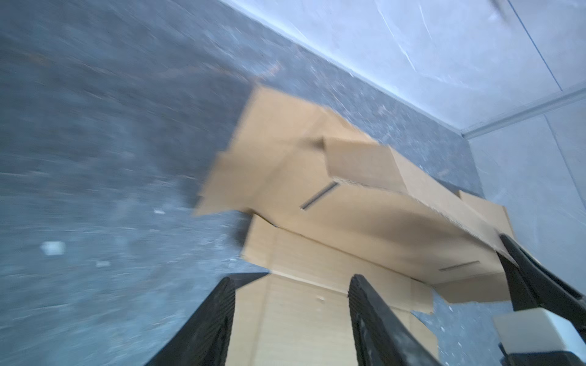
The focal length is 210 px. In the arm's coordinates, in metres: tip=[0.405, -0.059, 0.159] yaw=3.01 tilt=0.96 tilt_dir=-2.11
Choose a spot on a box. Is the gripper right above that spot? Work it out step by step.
Box: at (351, 212)
Spot straight below the gripper: (220, 275)
Gap right in the image ≈ 0.113 m
Gap up in the image ≈ 0.057 m
Image right, in the arm's axes = (cos(yaw), sin(yaw)) = (cos(3.01), sin(3.01)) = (-0.991, 0.131)
Image up, in the arm's axes = (-sin(yaw), cos(yaw)) = (-0.131, -0.991)
Move = gap right × image right + gap up × image up = 0.113 × (-0.991, 0.131) + 0.057 × (-0.131, -0.991) = (-0.119, -0.042) m
Goal = tip + move = (0.405, -0.059) + (-0.119, -0.042) = (0.286, -0.101) m
Length of the move = √((-0.119)² + (-0.042)²) = 0.126 m
Lined up (within 0.02 m)? 0.126 ≥ 0.02, so no
